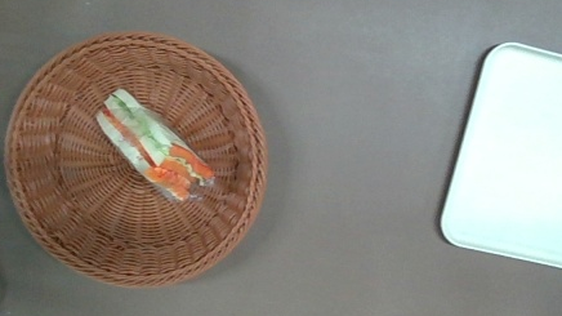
Suppose the reddish wicker basket at 71,222 and the sandwich traded containers that were each made to measure. Which would end up not fitting, the reddish wicker basket at 71,222 or the sandwich? Format: JSON
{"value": "the reddish wicker basket"}

If both sat the same distance from one lamp, which of the reddish wicker basket at 71,222 or the sandwich would cast the smaller shadow? Format: JSON
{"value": "the sandwich"}

